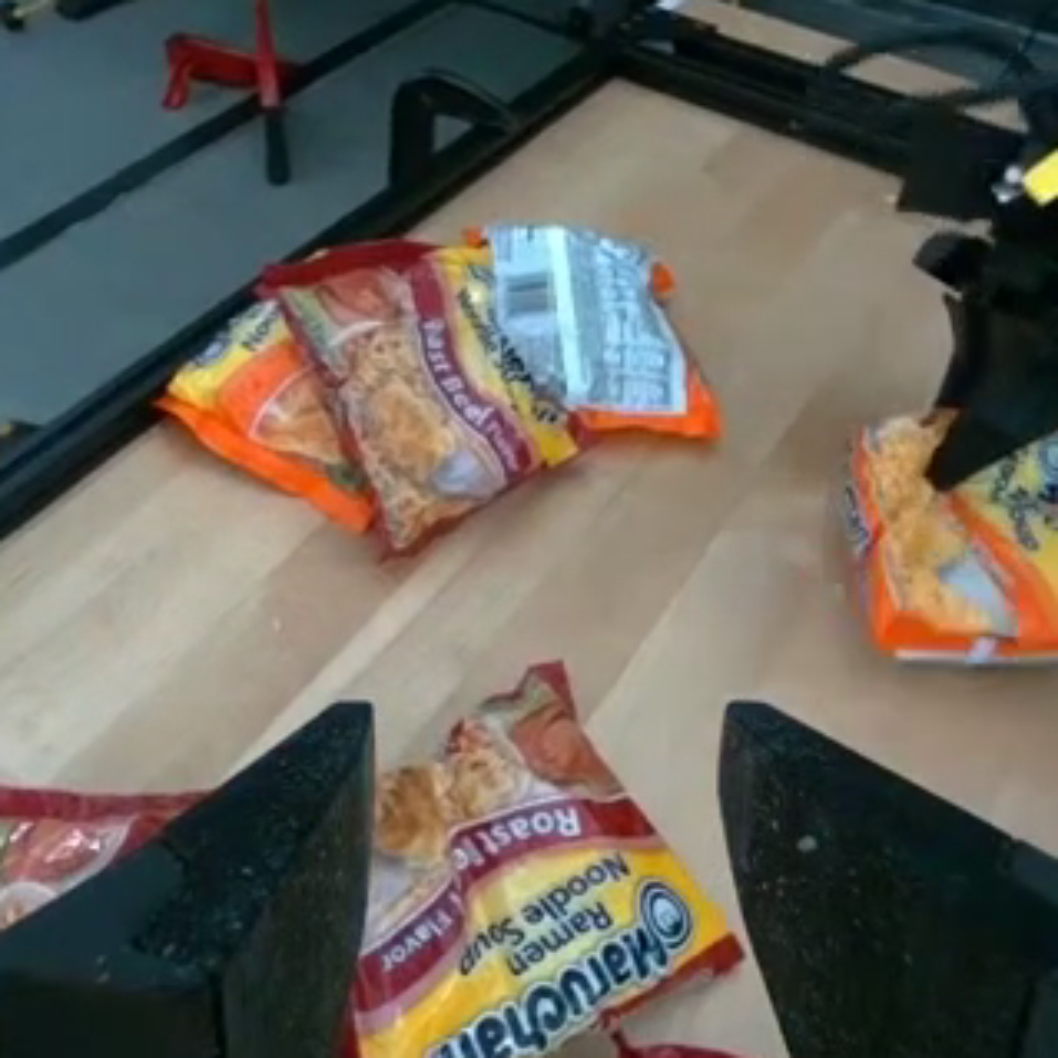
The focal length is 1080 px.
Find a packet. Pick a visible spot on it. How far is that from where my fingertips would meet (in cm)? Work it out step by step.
Where the fingertips would meet: at (544, 742), depth ≈ 11.0 cm
Packet: at (542, 910), depth ≈ 31.0 cm
Forward = object depth - fingertip depth = 31.0 - 11.0 = 20.0 cm
Right of the fingertips ≈ 1.8 cm
Down from the fingertips ≈ 8.4 cm
Distance = √(forward² + right² + down²) = √(20.0² + 1.8² + 8.4²) = 21.8 cm
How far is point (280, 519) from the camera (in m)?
0.460
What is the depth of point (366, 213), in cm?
58.9
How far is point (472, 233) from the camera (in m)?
0.573
